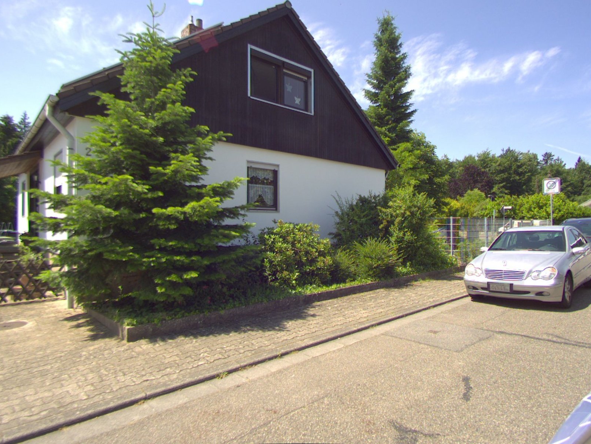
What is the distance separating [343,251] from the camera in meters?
8.89

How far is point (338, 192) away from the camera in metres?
11.7

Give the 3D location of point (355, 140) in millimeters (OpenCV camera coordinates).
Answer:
(1986, -2582, 12034)

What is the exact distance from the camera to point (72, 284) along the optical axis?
5.38m

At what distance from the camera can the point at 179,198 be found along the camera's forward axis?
19.0 ft

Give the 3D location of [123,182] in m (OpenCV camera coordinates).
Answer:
(-2.35, -0.53, 5.06)

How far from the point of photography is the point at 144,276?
5400mm

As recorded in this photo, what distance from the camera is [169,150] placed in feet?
19.8

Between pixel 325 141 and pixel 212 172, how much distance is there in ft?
12.9

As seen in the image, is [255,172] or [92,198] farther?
[255,172]

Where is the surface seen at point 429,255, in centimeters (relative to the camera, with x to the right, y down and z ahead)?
(377, 91, 1028)

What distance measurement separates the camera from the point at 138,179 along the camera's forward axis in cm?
583

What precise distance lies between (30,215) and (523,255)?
27.4ft

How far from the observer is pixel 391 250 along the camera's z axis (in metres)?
10.1

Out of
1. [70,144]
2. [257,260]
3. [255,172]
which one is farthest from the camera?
[255,172]

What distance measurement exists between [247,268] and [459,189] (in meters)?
68.9

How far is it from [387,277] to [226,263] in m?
4.34

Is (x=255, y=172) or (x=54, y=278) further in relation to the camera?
(x=255, y=172)

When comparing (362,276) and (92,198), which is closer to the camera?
(92,198)

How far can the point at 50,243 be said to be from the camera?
485 centimetres

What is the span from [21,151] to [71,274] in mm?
7613

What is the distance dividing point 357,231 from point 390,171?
718 centimetres

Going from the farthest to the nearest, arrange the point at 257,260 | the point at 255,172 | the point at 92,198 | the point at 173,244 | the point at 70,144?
1. the point at 255,172
2. the point at 257,260
3. the point at 70,144
4. the point at 92,198
5. the point at 173,244
